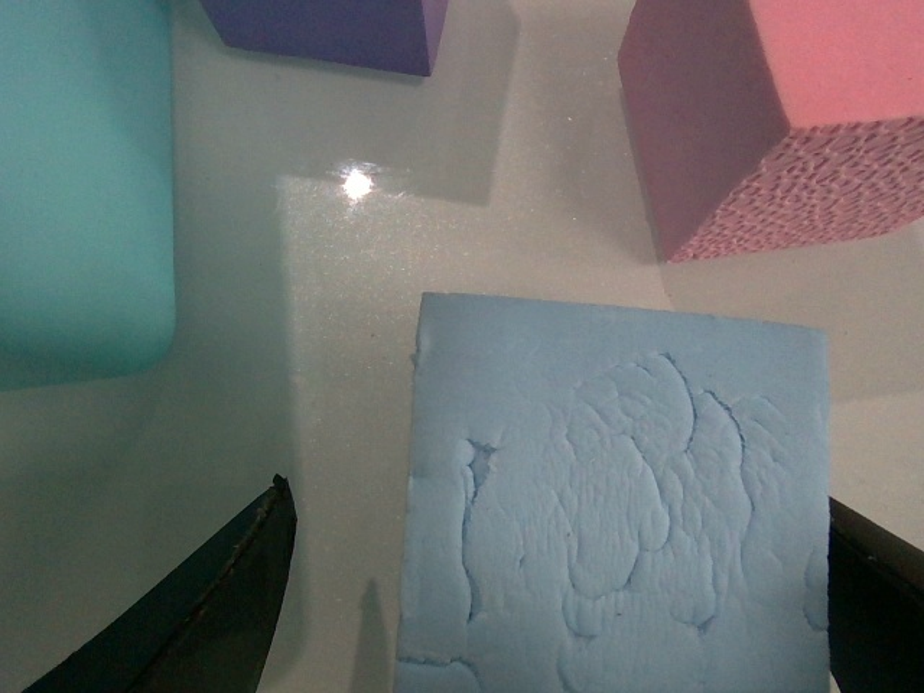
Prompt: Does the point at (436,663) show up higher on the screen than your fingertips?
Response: No.

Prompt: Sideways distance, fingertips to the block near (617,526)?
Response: Right 12 mm.

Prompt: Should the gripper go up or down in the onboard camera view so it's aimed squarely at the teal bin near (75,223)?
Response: Up.

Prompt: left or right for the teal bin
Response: Left.

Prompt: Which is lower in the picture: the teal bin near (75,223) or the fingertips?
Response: The fingertips.

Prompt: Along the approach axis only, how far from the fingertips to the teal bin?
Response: Around 23 mm.

